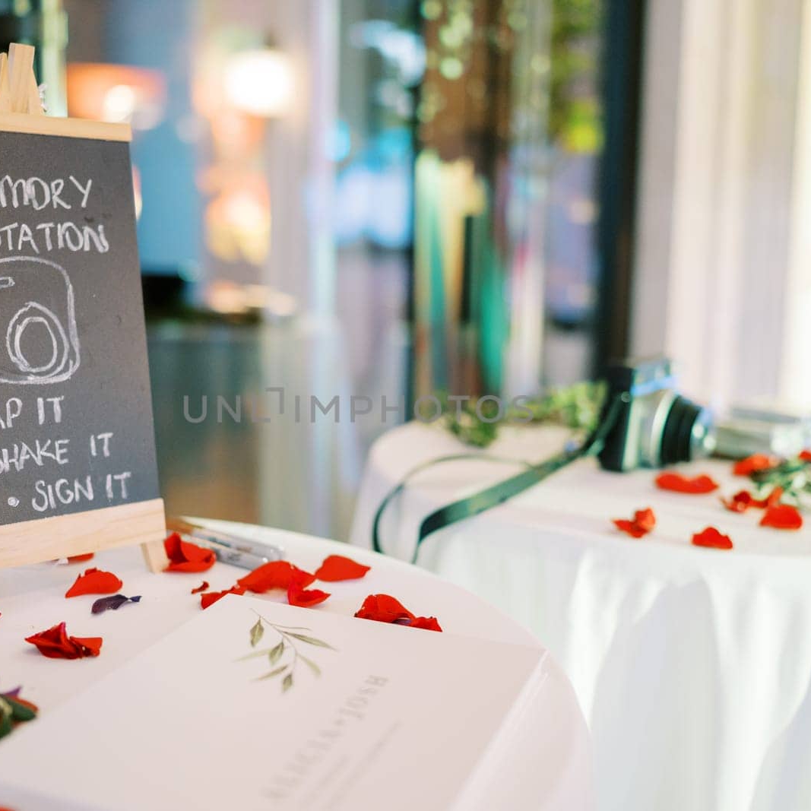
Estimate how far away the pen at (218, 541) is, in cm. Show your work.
Edge pixels: (167, 525), (283, 558)
True size across the view ≈ 12.9 cm
Size in the image = √((283 - 167)² + (558 - 525)²) = 121 px
Focal length ≈ 900 px
Distance from the camera = focal length × true size / size in the image = 900 × 12.9 / 121 = 96.0 cm
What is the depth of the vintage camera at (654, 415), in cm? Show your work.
Edge pixels: (603, 438), (712, 438)
True size across the view ≈ 16.8 cm
Size in the image = 712 - 603 = 109 px
Distance from the camera = focal length × true size / size in the image = 900 × 16.8 / 109 = 138.7 cm
